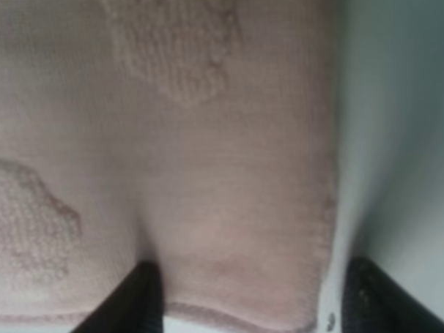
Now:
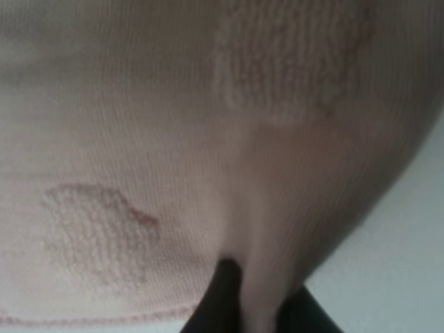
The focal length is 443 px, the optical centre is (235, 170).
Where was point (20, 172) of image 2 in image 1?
out of view
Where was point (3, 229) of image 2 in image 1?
out of view
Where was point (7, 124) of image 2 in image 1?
out of view
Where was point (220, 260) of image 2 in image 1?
moved
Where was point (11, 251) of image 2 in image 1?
out of view
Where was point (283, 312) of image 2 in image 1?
on the gripper
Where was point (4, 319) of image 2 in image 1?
out of view
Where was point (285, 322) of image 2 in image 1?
on the gripper
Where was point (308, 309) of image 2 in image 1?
on the gripper
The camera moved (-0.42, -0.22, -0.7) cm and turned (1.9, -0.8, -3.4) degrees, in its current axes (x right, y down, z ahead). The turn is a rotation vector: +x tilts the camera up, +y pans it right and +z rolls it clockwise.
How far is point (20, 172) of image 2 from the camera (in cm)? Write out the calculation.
In image 1: out of view, so can't triangulate
Estimated depth ≈ 11.2 cm
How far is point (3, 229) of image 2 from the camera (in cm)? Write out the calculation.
In image 1: out of view, so can't triangulate
Estimated depth ≈ 11.8 cm
